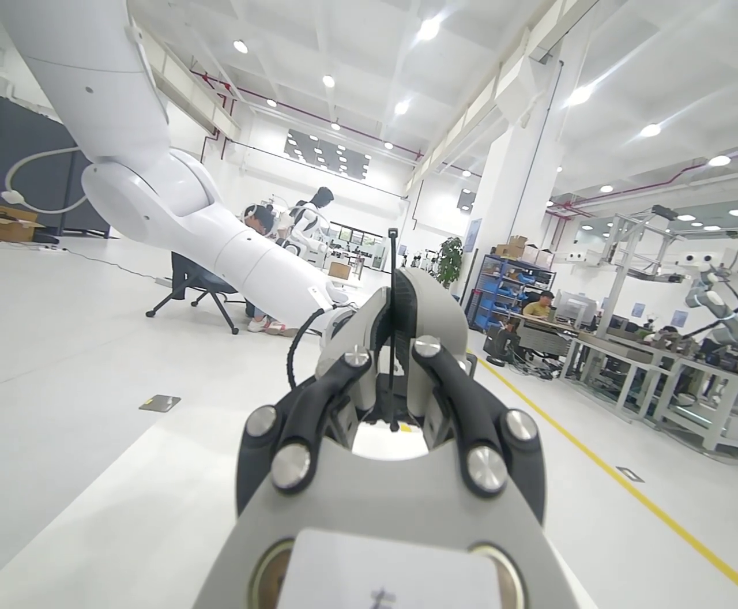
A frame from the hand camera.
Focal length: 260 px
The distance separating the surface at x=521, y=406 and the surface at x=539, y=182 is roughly 4.3 metres.
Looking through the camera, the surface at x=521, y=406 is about 2.4 metres away.
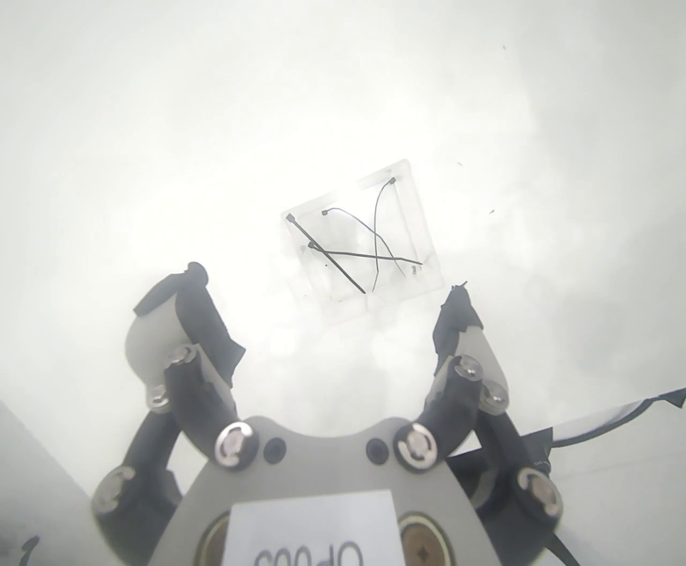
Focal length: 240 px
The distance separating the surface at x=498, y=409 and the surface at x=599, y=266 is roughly 0.2 metres.
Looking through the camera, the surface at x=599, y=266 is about 0.2 metres away.
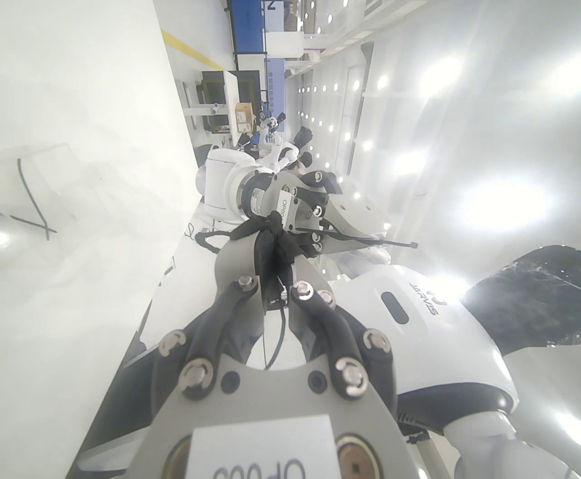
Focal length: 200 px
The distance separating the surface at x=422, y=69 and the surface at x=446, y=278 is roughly 3.9 metres.
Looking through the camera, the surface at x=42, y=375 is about 0.2 metres away.
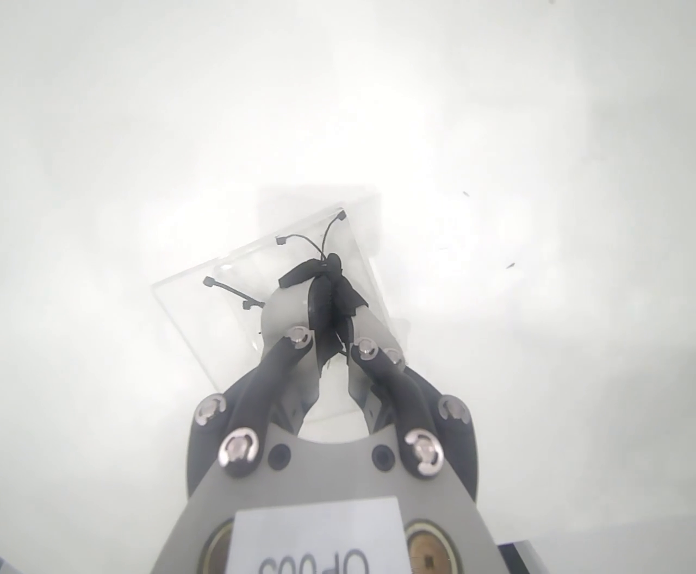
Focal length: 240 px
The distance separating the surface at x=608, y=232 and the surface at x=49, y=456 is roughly 0.4 metres.
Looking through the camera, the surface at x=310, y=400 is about 0.1 metres away.
